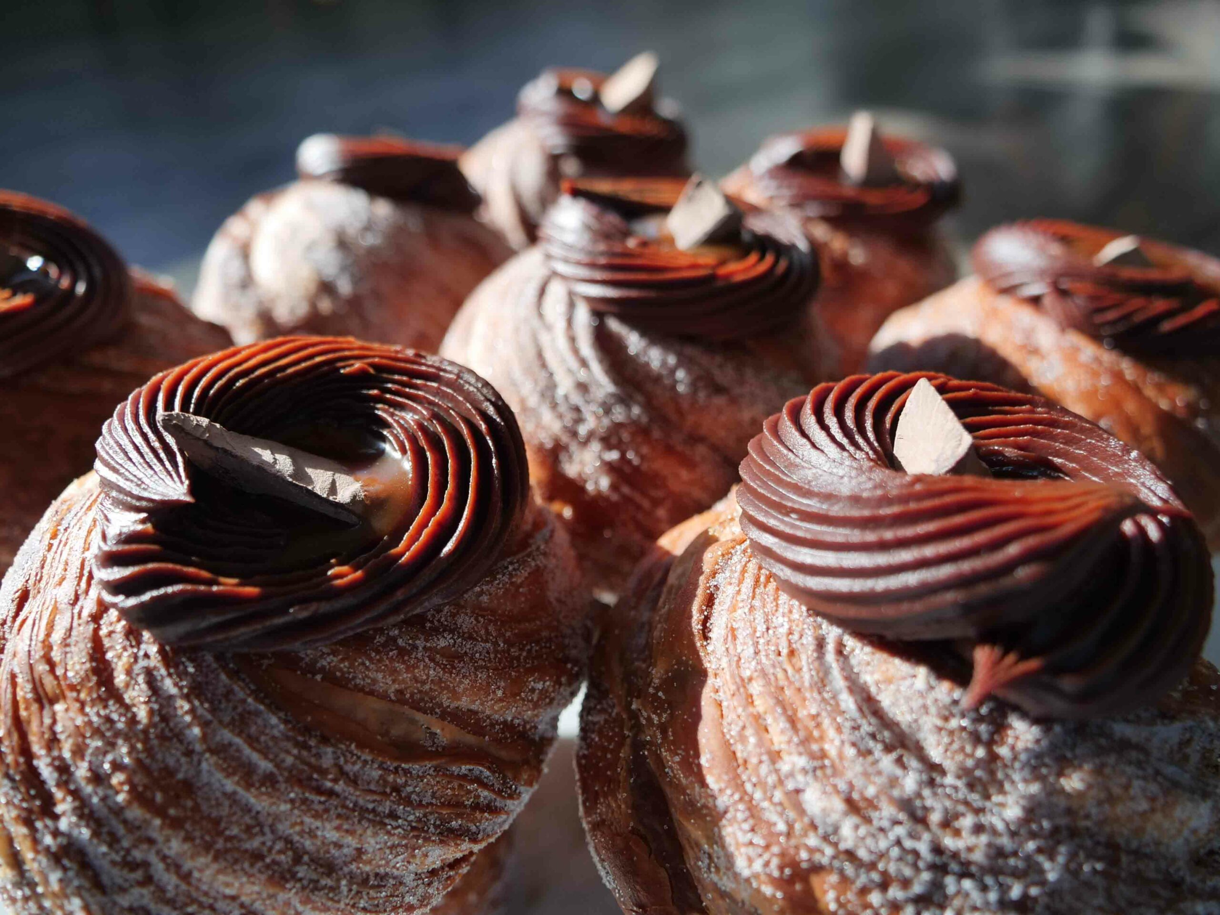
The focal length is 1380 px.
How wide is the triangular chocolate shard at pixel (933, 437), for grasping purposes?
=> approximately 1.1 centimetres
Estimate, in the real 3D scene, the distance from the chocolate shard garnish at pixel (267, 466) to the triangular chocolate shard at pixel (933, 437).
=> approximately 7.3 centimetres
The chocolate shard garnish at pixel (267, 466), length end to end?
=> approximately 2.5 centimetres
